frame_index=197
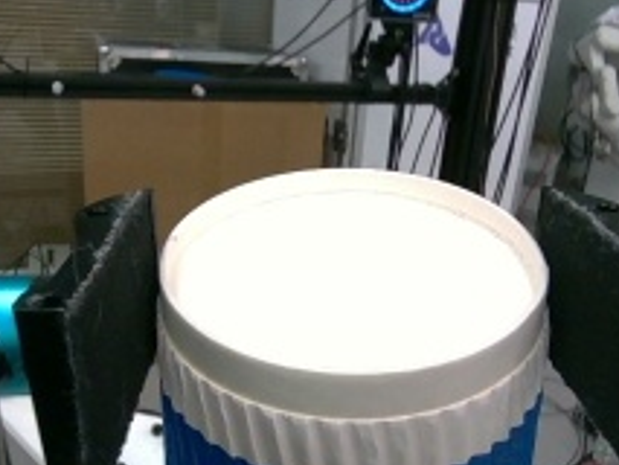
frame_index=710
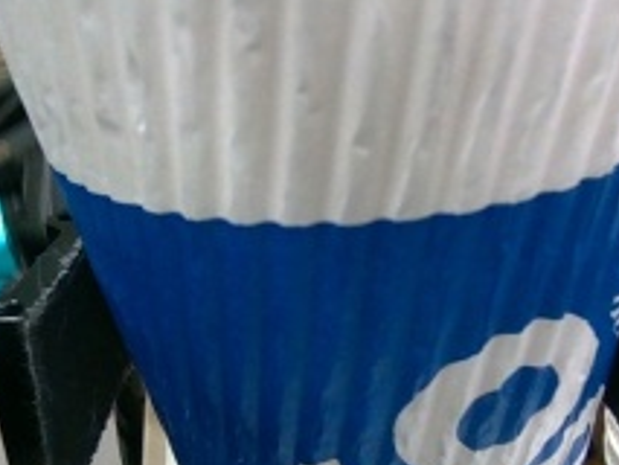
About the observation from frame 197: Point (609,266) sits 3.4 in from the camera.
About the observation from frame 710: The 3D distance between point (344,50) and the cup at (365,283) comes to 0.8 in.
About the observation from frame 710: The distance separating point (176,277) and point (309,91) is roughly 1.0 in.
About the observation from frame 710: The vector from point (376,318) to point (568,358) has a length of 1.0 in.
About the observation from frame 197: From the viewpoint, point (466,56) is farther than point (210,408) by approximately 46.2 in.
